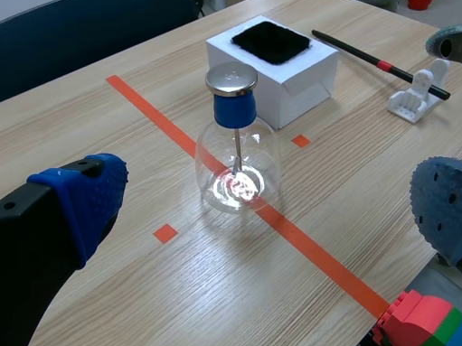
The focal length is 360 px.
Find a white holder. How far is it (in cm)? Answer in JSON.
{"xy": [410, 104], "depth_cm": 50.2}
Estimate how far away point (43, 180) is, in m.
0.09
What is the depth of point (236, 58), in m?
0.48
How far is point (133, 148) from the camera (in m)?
0.48
